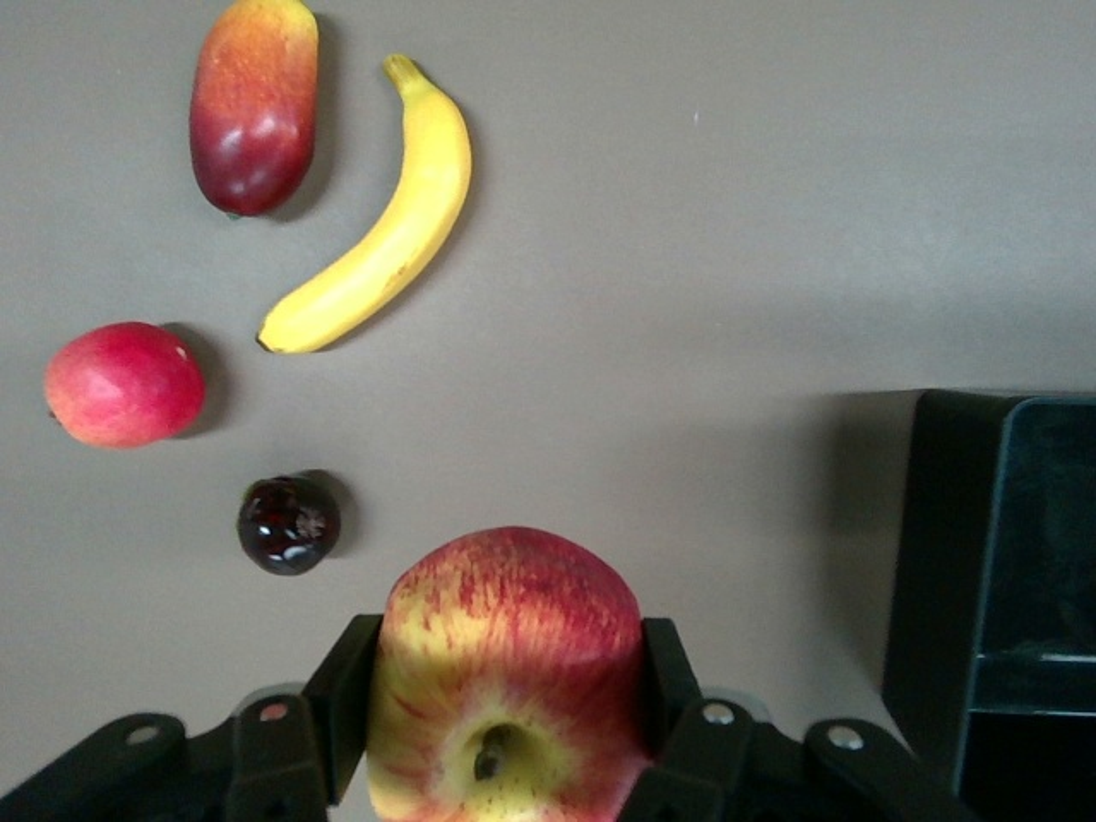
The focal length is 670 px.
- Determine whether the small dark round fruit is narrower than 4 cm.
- No
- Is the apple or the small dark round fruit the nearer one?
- The apple
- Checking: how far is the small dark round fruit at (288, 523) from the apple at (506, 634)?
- 30.4 cm
